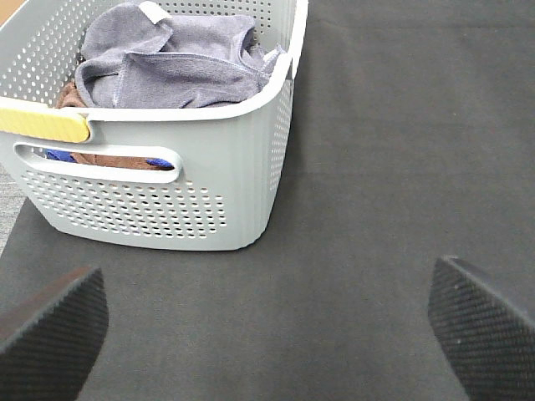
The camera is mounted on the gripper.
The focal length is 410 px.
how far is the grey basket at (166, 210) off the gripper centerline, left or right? Should be 0.080 meters to the left.
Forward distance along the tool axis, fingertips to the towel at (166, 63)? The towel at (166, 63) is 0.346 meters ahead.
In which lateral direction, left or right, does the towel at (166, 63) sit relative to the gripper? Left!
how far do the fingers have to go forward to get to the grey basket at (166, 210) About 0.213 meters along the axis.
